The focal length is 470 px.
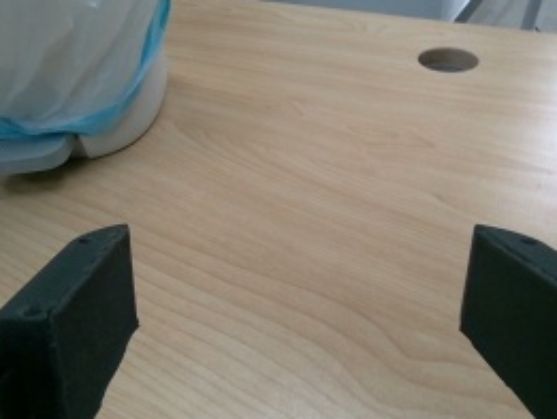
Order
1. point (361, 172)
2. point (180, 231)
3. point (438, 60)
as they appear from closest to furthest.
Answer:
point (180, 231), point (361, 172), point (438, 60)

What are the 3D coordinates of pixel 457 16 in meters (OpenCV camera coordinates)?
(0.711, -0.768, 1.901)

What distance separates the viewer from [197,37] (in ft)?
1.591

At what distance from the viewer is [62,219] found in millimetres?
283

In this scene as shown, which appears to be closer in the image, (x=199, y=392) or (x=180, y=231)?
(x=199, y=392)

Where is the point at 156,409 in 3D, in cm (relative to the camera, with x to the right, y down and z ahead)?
(-5.1, 8.4, 18.9)

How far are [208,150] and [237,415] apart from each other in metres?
0.193

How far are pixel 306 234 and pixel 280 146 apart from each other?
3.46 inches

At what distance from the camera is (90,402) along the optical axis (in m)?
0.074

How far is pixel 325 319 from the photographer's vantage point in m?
0.219

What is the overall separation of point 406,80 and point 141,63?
208 mm

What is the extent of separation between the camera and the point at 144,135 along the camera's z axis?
0.348 m

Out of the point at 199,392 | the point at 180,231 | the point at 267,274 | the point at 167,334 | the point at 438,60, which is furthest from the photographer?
the point at 438,60

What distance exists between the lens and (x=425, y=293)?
0.228 m

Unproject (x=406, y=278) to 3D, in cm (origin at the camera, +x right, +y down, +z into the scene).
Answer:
(6.4, 3.5, 23.5)

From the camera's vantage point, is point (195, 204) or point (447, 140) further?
point (447, 140)

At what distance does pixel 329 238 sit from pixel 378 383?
8.7 centimetres

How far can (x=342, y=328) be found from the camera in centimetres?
21.5

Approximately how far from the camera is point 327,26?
47.9 centimetres

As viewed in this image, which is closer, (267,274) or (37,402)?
(37,402)

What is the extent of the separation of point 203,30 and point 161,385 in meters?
0.402

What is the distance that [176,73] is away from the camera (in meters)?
0.423

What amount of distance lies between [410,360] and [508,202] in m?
0.124
